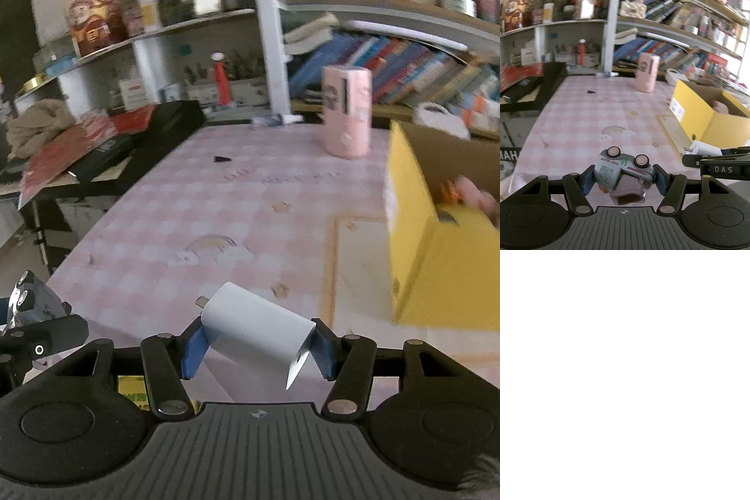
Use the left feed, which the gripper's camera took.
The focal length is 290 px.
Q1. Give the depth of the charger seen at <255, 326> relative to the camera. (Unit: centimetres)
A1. Approximately 11.3 cm.

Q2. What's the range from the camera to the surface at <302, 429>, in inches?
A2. Approximately 1.9 in.

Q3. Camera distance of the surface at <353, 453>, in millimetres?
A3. Approximately 41 mm.

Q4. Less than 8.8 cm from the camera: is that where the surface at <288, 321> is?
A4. No.

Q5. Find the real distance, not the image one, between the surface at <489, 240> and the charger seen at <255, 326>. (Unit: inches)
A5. Approximately 6.6 in.

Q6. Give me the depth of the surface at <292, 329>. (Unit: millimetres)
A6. Approximately 111 mm.

